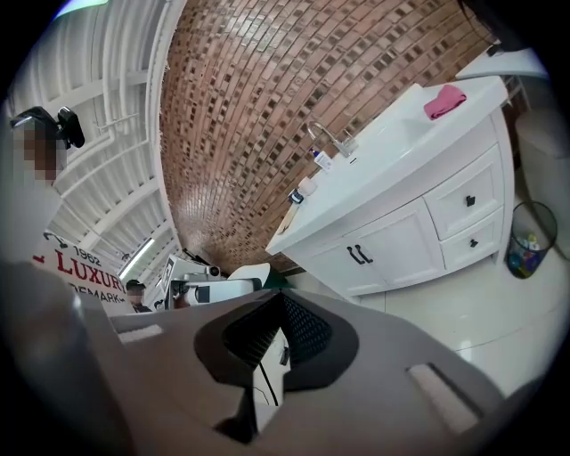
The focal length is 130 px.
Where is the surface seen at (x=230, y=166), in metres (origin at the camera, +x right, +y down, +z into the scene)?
(-0.533, -0.558, 1.234)

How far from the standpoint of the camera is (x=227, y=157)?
1.18 meters

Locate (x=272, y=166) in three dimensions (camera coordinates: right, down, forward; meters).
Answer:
(-0.090, -0.457, 1.069)

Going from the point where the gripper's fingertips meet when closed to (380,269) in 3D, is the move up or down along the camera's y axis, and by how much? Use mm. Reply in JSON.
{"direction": "down", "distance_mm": 178}

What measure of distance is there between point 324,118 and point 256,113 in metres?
0.50

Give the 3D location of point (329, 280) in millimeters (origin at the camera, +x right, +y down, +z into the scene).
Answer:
(288, 370, 795)

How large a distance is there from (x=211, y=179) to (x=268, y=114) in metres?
1.03

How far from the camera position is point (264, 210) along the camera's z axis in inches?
56.36

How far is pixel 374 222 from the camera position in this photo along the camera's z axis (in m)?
0.44

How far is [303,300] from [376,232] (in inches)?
20.16

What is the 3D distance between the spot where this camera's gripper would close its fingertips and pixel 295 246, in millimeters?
613

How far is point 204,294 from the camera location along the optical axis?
0.469 feet

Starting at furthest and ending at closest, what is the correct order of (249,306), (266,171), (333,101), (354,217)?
(266,171), (333,101), (354,217), (249,306)

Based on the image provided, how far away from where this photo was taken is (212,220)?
203.7 cm

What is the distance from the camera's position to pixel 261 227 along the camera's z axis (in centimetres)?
163.7

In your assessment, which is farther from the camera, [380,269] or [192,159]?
[192,159]

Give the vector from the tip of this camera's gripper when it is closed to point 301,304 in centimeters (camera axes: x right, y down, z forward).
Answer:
(1.9, 0.2, -2.4)

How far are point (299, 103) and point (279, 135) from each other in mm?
265

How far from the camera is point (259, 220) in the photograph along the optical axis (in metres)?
1.56

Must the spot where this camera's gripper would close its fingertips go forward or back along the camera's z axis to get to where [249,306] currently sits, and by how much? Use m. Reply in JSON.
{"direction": "back", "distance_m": 0.030}

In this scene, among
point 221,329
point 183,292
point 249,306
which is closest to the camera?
point 221,329

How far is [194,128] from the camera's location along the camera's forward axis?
109.0cm

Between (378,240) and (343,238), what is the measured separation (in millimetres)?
144

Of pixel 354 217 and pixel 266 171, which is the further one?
pixel 266 171

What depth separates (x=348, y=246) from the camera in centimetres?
56.5

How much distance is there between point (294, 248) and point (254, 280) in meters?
0.59

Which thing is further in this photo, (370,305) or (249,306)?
(370,305)
